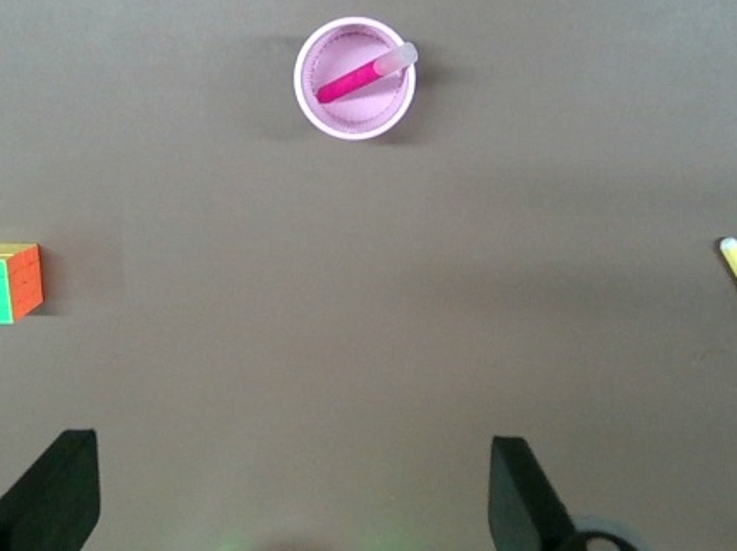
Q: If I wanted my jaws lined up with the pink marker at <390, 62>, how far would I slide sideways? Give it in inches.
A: Lining my fingers up with the pink marker at <390, 62> takes a sideways move of 2.0 inches to the right.
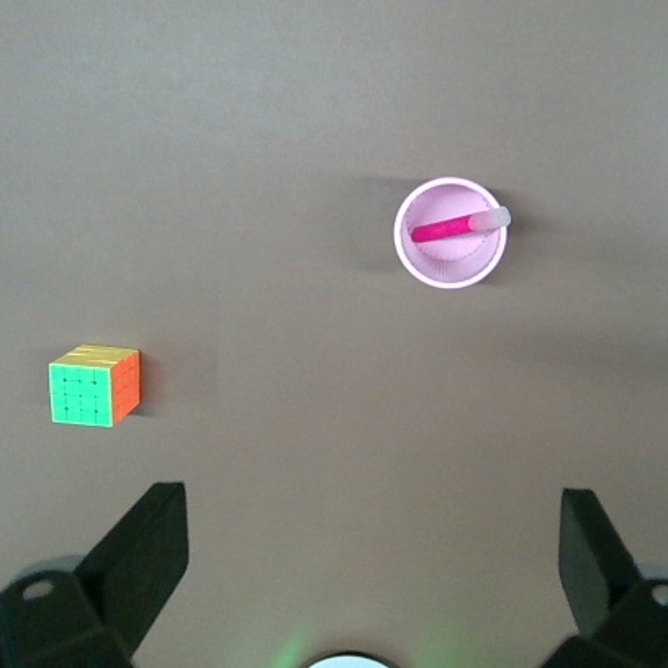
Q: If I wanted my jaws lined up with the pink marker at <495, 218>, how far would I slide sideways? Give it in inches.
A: Lining my fingers up with the pink marker at <495, 218> takes a sideways move of 2.9 inches to the right.
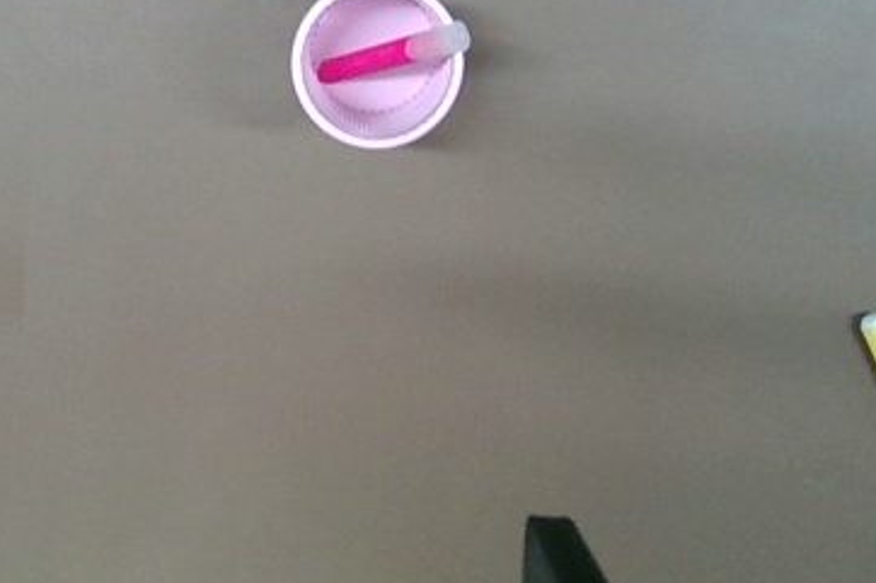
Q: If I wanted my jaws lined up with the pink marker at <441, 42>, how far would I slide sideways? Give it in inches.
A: Lining my fingers up with the pink marker at <441, 42> takes a sideways move of 3.1 inches to the right.
